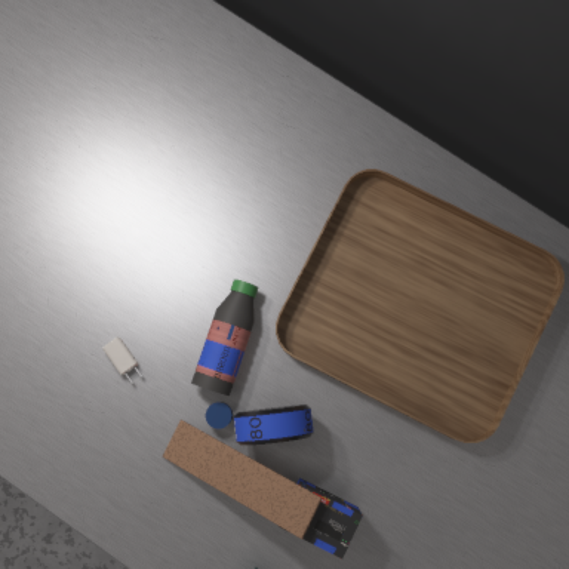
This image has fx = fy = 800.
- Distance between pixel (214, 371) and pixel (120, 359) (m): 0.11
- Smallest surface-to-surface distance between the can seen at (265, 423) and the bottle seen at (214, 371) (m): 0.02
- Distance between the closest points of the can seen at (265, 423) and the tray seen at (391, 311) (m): 0.04
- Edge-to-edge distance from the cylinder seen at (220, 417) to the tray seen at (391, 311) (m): 0.09
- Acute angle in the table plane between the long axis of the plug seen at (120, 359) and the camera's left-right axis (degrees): 54
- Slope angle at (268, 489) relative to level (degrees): 22
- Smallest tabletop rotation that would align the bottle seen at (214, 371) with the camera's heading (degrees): 23
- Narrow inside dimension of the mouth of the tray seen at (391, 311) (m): 0.23
